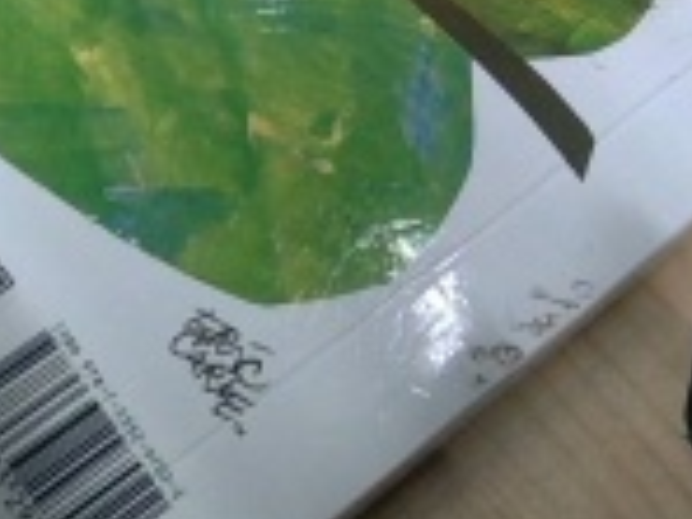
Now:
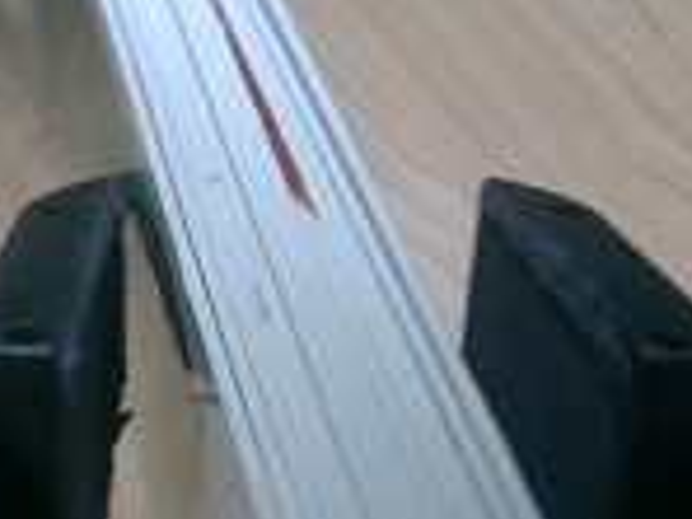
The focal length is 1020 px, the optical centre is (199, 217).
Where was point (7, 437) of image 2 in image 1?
on the gripper
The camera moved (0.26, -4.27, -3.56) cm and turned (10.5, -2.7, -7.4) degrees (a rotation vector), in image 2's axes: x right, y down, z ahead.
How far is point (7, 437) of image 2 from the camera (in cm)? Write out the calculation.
In image 1: it moves with the camera, so can't triangulate
Depth ≈ 7.2 cm
